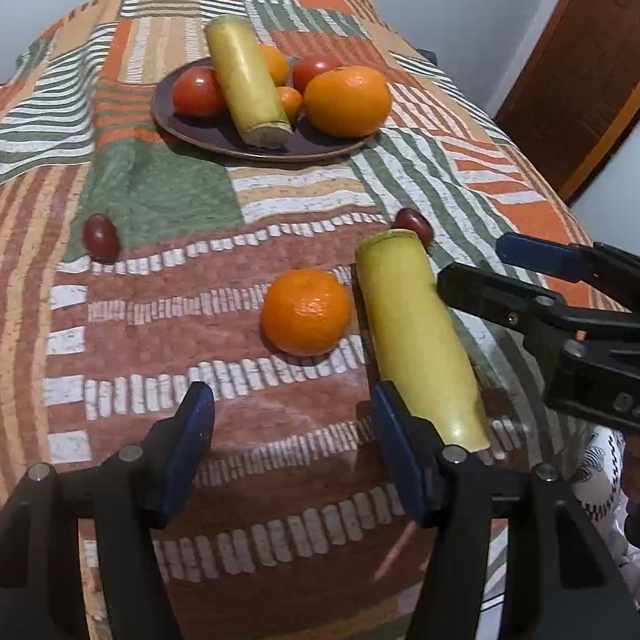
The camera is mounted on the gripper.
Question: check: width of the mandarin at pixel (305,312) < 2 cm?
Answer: nope

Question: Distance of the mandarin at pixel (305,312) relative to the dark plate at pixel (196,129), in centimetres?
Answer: ~17 cm

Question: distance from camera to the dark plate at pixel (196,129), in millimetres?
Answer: ~213 mm

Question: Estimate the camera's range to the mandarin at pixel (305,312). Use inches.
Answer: ~5 in

